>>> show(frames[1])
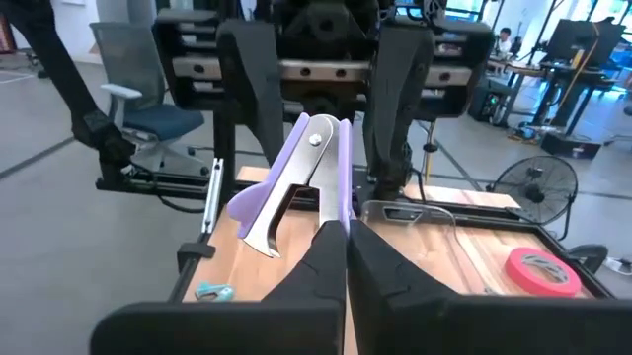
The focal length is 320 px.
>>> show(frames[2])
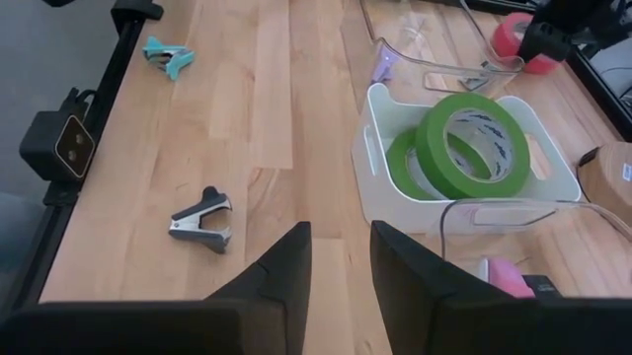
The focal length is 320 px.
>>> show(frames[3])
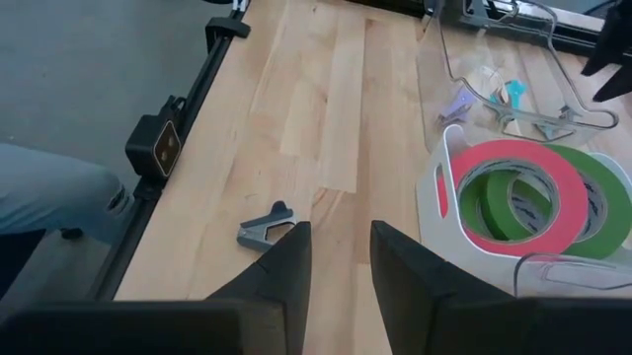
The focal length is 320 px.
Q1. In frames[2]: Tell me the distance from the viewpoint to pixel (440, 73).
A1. I'd say 19.4 inches.

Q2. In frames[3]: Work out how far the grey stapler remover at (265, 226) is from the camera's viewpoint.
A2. The camera is 11.7 inches from the grey stapler remover at (265, 226).

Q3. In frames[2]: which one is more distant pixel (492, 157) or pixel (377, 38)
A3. Pixel (377, 38) sits farther back.

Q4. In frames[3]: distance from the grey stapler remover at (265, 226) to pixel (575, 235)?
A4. Somewhere around 10.2 inches.

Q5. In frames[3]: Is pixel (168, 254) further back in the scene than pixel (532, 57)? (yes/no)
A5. no

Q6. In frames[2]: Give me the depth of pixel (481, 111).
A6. Somewhere near 12.9 inches.

